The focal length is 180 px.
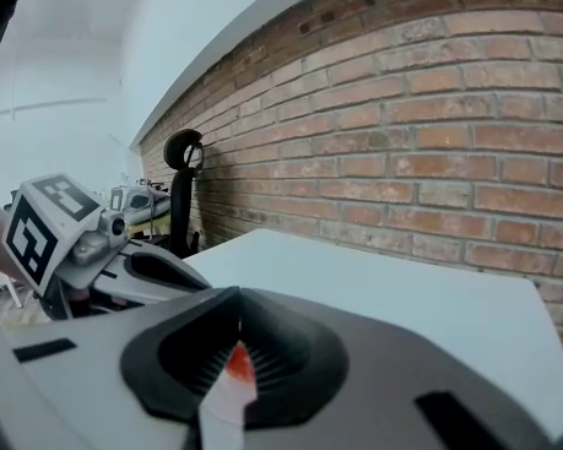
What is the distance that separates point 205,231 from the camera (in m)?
1.001

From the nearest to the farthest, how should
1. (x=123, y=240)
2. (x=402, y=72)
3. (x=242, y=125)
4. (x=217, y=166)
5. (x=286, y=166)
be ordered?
(x=123, y=240)
(x=402, y=72)
(x=286, y=166)
(x=242, y=125)
(x=217, y=166)

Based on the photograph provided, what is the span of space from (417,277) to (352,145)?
0.319 metres

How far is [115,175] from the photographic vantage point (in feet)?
4.995

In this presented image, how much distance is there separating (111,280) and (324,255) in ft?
1.451

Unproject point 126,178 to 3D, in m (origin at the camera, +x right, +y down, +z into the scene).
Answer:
(-1.713, -0.486, 1.607)

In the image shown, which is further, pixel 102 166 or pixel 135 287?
pixel 102 166

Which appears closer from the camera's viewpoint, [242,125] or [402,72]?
[402,72]

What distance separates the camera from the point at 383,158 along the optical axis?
0.380m

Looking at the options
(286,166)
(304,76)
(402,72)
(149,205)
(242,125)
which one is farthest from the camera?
(149,205)

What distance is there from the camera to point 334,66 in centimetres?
35.8

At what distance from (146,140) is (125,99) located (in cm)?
53.4

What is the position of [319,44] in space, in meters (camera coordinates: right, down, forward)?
(0.116, -0.449, 0.349)

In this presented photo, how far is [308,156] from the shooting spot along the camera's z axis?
490mm

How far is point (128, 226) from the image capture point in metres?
0.804

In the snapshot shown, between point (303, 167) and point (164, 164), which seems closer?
point (303, 167)

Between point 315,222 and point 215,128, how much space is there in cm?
57.9

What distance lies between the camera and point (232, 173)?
2.325 ft

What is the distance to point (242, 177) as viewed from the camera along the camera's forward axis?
680 mm

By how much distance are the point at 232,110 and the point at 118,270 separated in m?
0.682

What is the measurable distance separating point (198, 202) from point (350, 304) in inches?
36.02

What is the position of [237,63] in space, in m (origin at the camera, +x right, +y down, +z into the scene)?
(-0.141, -0.583, 0.512)

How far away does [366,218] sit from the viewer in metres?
0.447
